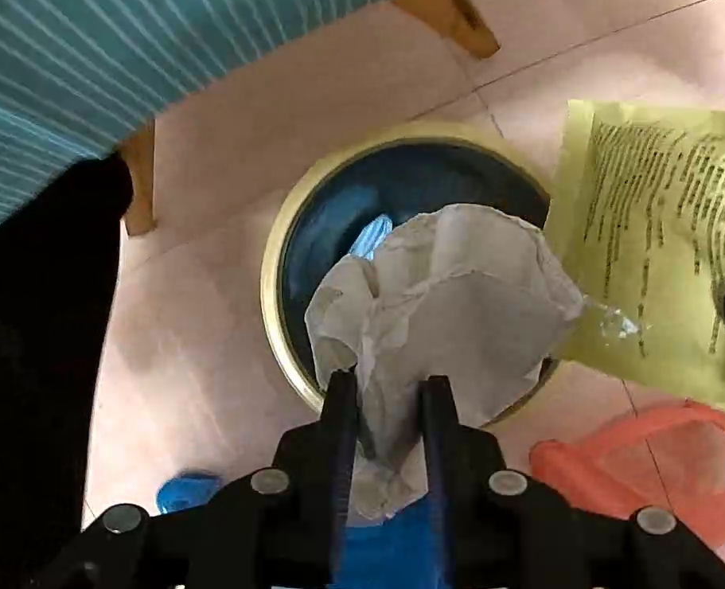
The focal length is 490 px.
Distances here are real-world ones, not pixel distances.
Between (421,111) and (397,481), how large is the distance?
655 mm

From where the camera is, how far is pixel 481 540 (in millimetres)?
71

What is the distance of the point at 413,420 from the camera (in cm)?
13.0

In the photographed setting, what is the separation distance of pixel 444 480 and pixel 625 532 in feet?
0.111

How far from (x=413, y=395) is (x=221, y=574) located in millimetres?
81

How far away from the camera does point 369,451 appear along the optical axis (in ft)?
0.418

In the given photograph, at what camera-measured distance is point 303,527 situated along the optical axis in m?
0.075

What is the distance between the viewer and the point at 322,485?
0.083 metres

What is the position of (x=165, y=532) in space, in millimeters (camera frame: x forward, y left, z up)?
(72, 34, -41)

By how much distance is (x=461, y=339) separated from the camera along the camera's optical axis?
132 millimetres

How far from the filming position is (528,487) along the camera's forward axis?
0.076m

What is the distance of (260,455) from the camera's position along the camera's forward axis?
72.8 centimetres

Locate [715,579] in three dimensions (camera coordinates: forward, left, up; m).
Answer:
(0.048, -0.050, -0.043)

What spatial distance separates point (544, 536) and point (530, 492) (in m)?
0.012

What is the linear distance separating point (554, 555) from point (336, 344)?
99 millimetres

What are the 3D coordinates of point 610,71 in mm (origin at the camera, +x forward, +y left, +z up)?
(644, -390, 349)

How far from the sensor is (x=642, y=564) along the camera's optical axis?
5.5 centimetres
